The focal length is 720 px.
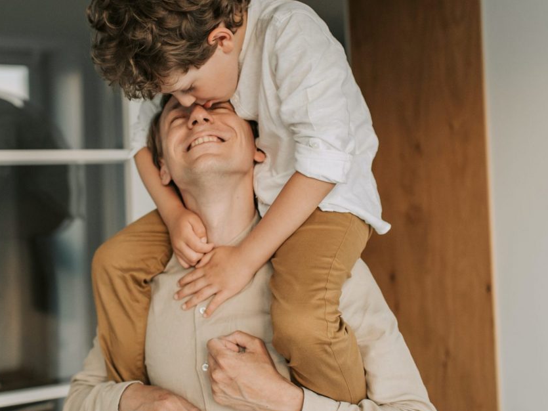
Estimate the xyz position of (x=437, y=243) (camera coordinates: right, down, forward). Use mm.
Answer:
(617, 145, 2759)

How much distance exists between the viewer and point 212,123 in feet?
5.10

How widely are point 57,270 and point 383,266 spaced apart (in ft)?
4.49

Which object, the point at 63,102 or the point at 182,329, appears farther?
the point at 63,102

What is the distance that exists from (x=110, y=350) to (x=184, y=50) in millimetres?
738

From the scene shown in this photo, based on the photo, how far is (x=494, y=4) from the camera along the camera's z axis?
8.16 ft

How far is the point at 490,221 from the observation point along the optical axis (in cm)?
252

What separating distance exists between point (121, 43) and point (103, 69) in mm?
92

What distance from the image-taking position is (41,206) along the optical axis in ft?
7.63

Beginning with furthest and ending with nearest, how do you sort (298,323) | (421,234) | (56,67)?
(421,234), (56,67), (298,323)

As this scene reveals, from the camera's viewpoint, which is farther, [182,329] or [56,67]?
[56,67]

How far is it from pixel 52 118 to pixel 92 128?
0.44ft

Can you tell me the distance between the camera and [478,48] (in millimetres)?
2534

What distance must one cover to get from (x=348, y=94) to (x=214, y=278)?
476mm

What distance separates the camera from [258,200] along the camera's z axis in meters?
1.63

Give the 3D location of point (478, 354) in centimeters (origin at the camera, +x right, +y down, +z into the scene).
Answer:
(73, 53, 261)

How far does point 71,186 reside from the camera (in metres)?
2.37

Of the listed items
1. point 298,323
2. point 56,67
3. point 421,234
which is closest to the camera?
point 298,323

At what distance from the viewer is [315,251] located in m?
1.40

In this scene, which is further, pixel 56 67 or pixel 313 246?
pixel 56 67

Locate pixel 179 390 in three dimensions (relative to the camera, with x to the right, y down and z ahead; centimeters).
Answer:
(-21, 40, 158)

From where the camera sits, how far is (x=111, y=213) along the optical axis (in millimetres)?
2438

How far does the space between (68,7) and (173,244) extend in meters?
1.14
